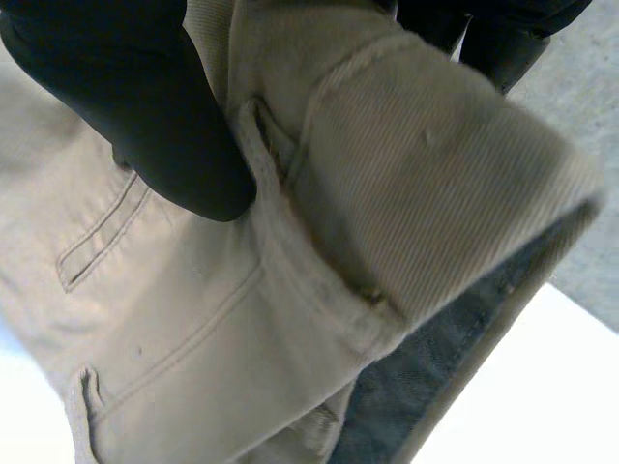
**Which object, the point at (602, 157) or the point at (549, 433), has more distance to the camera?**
The point at (602, 157).

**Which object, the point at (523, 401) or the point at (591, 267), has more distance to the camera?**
The point at (591, 267).

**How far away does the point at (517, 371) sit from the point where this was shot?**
Around 43.3 cm.

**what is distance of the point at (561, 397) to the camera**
Around 42.3 cm.

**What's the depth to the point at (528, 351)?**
Around 47.6 cm.

